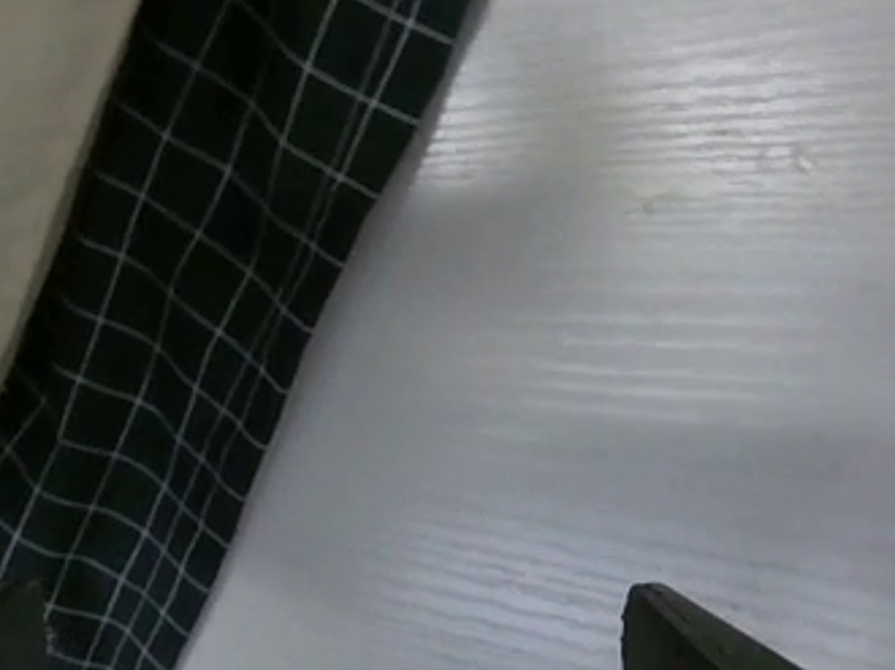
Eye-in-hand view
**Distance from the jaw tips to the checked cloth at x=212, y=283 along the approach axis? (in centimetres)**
around 11.5 cm

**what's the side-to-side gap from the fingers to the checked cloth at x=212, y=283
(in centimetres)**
3.4 cm to the left

